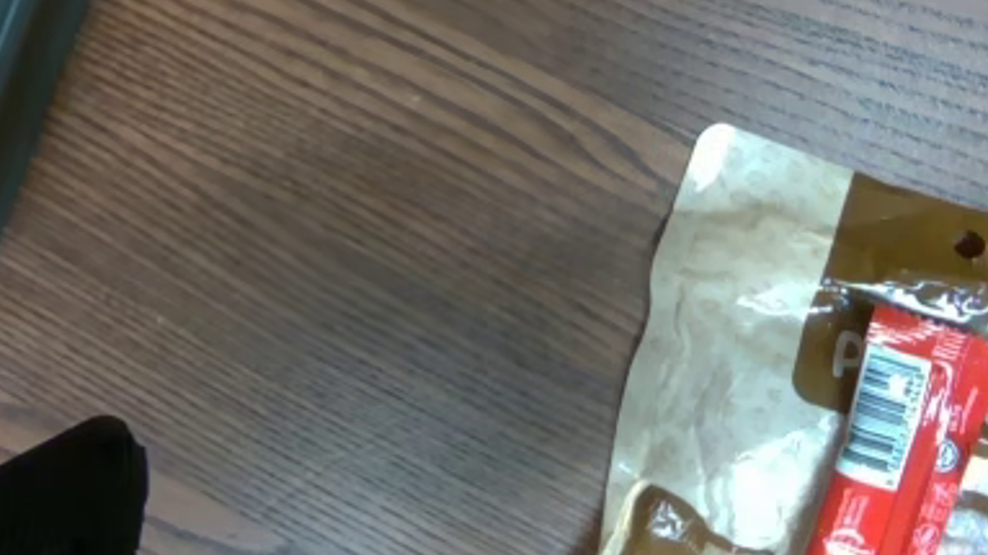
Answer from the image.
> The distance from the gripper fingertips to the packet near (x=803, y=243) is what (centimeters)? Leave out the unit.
15.7
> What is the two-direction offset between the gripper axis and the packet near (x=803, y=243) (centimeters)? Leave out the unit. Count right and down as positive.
6.6, 5.1
